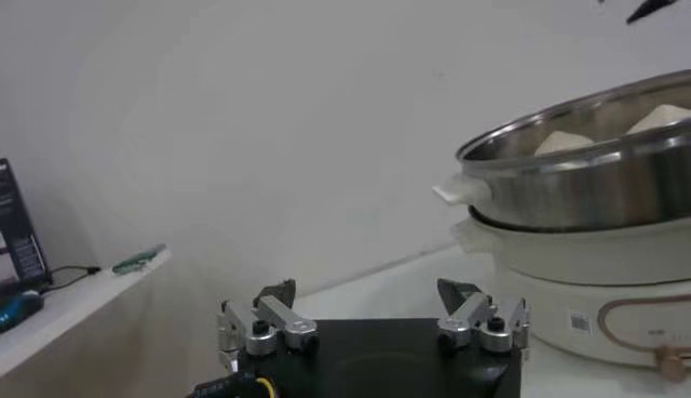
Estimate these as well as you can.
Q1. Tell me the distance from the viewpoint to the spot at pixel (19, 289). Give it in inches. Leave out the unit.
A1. 25.9

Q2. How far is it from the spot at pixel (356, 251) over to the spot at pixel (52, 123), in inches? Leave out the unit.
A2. 26.3

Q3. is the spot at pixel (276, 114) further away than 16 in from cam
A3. yes

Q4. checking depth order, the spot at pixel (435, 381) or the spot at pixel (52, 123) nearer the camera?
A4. spot at pixel (435, 381)

